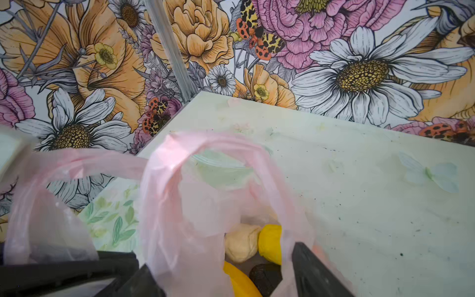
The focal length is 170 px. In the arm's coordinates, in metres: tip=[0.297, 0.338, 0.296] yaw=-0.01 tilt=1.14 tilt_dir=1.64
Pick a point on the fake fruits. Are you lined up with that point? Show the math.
Fake fruits: pixel (241, 245)
Where the gripper would land if it went straight down: (258, 284)
Error right in the picture ~ -0.024 m
Error up in the picture ~ 0.053 m
Picture right, in the arm's axes = (cos(yaw), sin(yaw)) = (cos(-0.01), sin(-0.01)) = (1.000, -0.010)
Picture up, in the arm's axes = (-sin(yaw), cos(yaw)) = (0.010, 1.000)
Move = error right * picture right + error up * picture up = -0.024 * (1.000, -0.010) + 0.053 * (0.010, 1.000) = (-0.023, 0.053) m
New position = tip + move = (0.297, 0.338) + (-0.023, 0.053) = (0.274, 0.391) m
Length of the move = sqrt((-0.023)**2 + 0.053**2) = 0.058 m
Lined up (within 0.02 m)? 0.058 >= 0.02, so no
